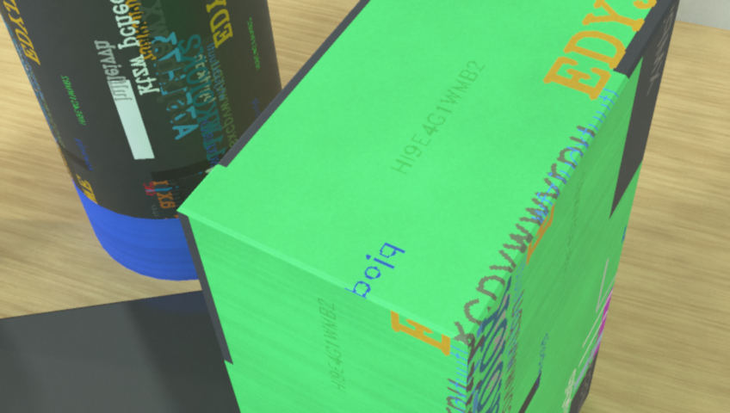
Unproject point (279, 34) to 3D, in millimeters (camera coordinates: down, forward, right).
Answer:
(-83, 502, -41)

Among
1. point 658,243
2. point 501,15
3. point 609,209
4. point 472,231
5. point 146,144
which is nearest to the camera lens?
point 472,231

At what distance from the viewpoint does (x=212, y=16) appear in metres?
0.325

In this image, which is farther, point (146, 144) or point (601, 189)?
point (146, 144)

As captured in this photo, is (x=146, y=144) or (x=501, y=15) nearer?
(x=501, y=15)

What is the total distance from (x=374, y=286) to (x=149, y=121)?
0.180 meters

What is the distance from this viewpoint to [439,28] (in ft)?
0.738

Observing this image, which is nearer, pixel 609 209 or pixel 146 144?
pixel 609 209

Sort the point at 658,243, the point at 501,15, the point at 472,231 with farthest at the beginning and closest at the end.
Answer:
the point at 658,243, the point at 501,15, the point at 472,231

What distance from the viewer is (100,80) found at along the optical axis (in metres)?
0.328

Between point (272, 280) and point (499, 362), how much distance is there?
0.158 feet

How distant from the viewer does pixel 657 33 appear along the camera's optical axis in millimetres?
222

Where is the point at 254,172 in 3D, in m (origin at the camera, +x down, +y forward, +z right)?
(-0.007, 0.202, -0.022)

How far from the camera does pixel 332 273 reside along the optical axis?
7.33 inches

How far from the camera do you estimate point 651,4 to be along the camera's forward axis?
0.226m

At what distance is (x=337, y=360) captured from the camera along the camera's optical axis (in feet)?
0.685

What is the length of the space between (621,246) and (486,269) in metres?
0.127

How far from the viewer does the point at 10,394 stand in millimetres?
377

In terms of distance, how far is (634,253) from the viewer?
0.410 metres

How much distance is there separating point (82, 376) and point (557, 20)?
23.6 cm

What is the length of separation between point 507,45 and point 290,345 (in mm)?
78

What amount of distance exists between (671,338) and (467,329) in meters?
0.231

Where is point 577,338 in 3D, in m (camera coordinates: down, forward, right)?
(0.037, 0.292, 0.060)
